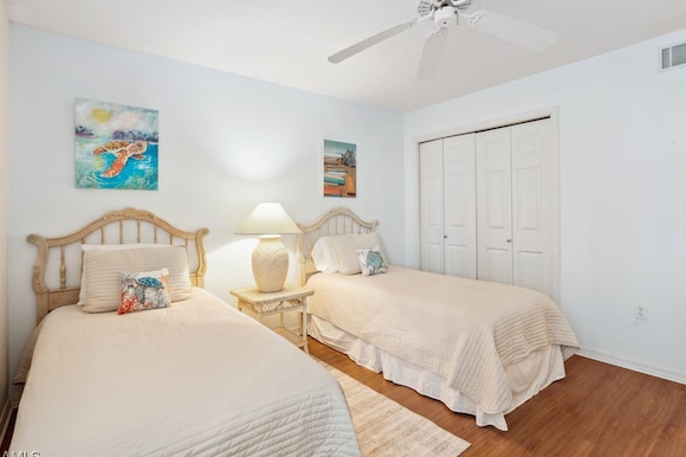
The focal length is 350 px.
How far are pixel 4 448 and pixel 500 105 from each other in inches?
173

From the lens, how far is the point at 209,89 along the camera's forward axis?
2.91 meters

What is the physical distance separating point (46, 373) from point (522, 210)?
11.9 ft

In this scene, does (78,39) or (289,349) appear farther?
(78,39)

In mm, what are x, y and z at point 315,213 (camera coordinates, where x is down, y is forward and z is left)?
(-155, 3627, 290)

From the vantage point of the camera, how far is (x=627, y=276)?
2.79 meters

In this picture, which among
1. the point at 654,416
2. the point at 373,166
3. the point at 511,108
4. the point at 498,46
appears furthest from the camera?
the point at 373,166

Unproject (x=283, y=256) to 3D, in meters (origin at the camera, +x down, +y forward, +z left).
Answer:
(0.22, 2.86, 0.49)

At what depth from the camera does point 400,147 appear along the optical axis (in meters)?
4.41

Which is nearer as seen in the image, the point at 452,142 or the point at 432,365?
the point at 432,365

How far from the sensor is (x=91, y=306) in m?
2.09

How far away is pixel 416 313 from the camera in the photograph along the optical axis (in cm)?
245

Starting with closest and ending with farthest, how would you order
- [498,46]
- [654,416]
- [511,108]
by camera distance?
[654,416] → [498,46] → [511,108]

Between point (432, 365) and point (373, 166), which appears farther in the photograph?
point (373, 166)

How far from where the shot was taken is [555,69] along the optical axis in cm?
311

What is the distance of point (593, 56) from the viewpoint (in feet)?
9.41

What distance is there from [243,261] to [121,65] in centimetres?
176

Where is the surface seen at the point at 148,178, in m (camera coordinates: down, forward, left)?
(-0.38, 2.63, 1.47)

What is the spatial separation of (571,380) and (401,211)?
8.02ft

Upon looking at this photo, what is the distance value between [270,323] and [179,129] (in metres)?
1.88

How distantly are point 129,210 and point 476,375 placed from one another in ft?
8.46

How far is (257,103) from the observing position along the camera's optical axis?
3.18 m

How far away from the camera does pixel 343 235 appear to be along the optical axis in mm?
3713
